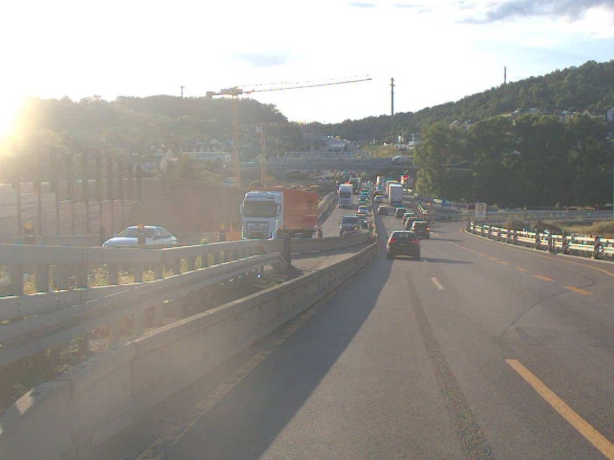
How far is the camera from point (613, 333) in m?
13.6

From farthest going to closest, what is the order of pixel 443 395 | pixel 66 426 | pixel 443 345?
pixel 443 345 → pixel 443 395 → pixel 66 426

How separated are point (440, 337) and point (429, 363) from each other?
2.71 metres

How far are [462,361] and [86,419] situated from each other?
5.64m

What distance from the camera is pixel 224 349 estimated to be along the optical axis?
10205mm

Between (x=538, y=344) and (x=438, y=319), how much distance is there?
3.43m

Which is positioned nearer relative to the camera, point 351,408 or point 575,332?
point 351,408

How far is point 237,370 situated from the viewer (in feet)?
32.6

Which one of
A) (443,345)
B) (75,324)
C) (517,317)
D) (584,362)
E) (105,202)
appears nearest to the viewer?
(75,324)

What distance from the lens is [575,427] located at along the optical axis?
688 centimetres

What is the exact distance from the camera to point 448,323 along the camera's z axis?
15.1 meters

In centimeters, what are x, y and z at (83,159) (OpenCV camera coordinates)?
(-1560, -471, 6368)

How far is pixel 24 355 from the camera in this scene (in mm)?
7703

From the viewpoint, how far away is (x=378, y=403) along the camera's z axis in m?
8.01

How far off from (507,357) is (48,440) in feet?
22.6

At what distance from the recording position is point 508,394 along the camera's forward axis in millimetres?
8485

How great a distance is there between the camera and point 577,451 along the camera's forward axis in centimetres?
616

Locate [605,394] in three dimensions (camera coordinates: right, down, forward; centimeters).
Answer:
(296, 156, 848)

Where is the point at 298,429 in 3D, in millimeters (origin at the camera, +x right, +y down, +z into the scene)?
(-61, 1498, 6943)

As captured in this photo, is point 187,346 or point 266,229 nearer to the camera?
point 187,346

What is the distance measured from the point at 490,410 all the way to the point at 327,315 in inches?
338

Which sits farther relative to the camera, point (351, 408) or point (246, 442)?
point (351, 408)

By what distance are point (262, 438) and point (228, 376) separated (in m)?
2.78
